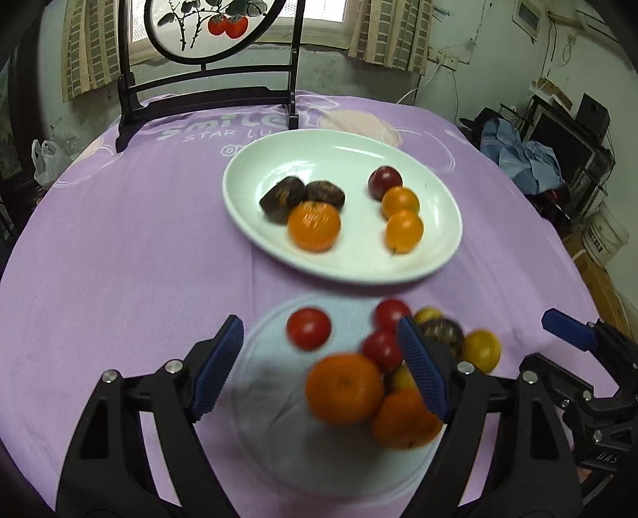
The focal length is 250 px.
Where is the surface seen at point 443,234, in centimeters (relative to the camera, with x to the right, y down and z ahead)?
(13.0, -2.0, 23.1)

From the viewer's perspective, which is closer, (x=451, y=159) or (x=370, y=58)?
(x=451, y=159)

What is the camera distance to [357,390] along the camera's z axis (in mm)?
115

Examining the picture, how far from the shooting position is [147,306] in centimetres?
15.8

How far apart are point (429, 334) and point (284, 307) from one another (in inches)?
4.13

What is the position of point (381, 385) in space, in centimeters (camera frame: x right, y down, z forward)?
(3.6, 7.6, 12.2)

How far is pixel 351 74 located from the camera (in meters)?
0.871

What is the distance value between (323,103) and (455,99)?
3.285ft

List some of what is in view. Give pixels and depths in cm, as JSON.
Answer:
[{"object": "big orange", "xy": [344, 389], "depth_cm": 11.5}, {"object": "white oval plate", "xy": [399, 275], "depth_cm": 16.7}, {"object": "purple tablecloth", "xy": [120, 239], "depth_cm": 19.1}, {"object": "lone red tomato", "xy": [308, 329], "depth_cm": 14.8}]

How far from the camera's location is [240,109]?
418 mm

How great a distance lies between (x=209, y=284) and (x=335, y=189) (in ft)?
0.479

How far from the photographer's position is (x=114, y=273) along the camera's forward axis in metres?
0.167

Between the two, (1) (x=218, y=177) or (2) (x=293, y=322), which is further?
(1) (x=218, y=177)

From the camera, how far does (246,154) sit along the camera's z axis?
10.01 inches

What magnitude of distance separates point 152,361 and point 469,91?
155.4cm

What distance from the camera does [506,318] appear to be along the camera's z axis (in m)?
0.188

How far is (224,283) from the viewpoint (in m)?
0.183

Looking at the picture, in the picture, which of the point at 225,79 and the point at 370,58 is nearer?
the point at 370,58
